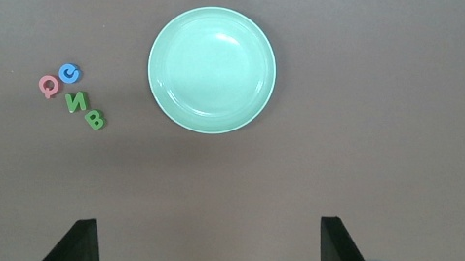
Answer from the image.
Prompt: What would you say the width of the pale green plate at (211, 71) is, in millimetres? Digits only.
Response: 198

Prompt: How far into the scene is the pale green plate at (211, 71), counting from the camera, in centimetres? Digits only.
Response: 60.6

